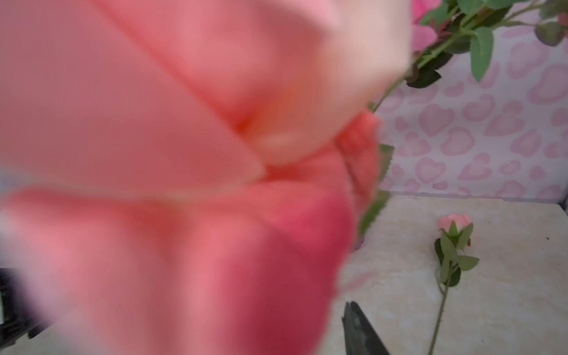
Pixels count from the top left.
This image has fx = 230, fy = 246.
* **front-most of pixel (557, 83), pixel (466, 167):** pixel (557, 83)
* **pixel (334, 326) camera depth:** 40 cm
* **pixel (420, 153) → pixel (466, 167) length:** 11 cm
* **pixel (519, 94) z distance from camera:** 46 cm
